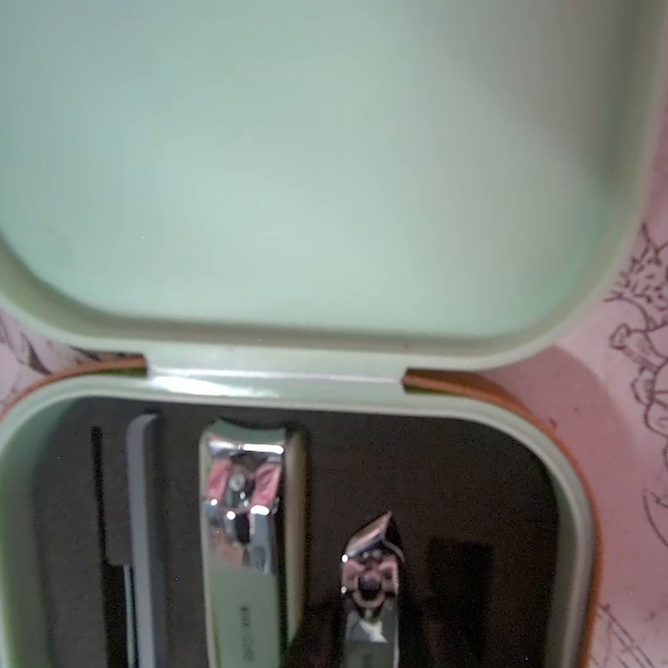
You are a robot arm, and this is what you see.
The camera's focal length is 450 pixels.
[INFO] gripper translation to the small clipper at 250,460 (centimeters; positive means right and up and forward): [-2.3, 3.7, 0.3]
